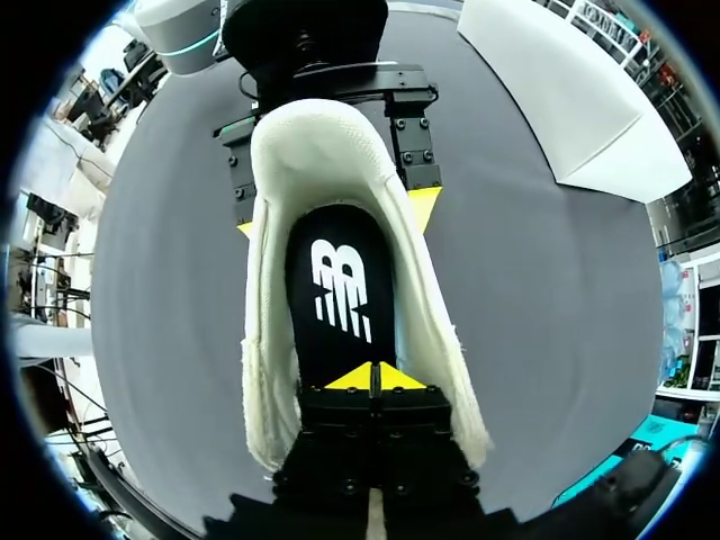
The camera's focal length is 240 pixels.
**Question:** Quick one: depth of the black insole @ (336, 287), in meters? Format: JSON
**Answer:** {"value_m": 0.124}

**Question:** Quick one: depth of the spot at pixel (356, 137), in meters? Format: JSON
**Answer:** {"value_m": 0.066}

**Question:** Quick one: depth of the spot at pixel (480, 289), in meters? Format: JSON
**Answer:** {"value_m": 0.167}

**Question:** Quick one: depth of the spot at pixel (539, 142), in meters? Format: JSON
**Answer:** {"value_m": 0.190}

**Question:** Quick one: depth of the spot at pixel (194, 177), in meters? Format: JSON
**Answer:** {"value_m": 0.179}

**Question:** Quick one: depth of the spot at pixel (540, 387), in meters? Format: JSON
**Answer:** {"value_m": 0.155}

